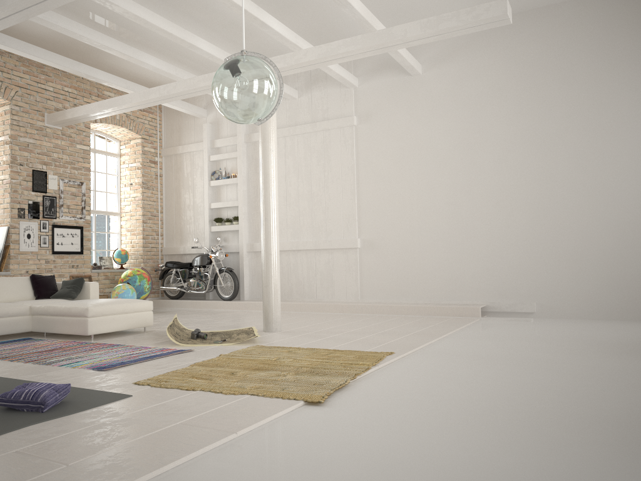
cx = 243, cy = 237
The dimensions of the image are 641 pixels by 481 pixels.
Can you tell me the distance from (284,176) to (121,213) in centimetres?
385

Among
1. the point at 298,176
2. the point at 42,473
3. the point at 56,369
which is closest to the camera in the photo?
the point at 42,473

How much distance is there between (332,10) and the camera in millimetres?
8636

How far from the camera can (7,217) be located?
9.43m

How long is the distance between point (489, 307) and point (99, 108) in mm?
7100

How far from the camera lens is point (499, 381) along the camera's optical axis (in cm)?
411

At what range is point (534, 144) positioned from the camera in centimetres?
863

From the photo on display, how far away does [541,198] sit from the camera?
28.1 ft

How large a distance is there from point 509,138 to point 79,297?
707 centimetres

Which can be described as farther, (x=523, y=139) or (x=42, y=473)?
(x=523, y=139)

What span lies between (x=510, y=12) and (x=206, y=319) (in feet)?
19.7

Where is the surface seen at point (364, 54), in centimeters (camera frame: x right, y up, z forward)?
(152, 231, 704)

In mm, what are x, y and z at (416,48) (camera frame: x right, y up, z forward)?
(3000, 3277, 9677)

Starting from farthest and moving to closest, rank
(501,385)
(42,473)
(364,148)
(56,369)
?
(364,148), (56,369), (501,385), (42,473)

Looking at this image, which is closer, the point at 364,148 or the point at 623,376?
the point at 623,376

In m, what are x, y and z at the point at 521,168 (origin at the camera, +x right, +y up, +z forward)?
(4.34, 1.08, 8.71)

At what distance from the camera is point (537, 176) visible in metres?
8.59

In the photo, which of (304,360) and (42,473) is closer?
(42,473)

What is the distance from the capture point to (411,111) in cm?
969

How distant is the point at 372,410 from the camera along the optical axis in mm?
3357

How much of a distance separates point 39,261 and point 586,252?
8.79 meters

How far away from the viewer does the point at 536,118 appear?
863 cm

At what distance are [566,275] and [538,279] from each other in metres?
0.38
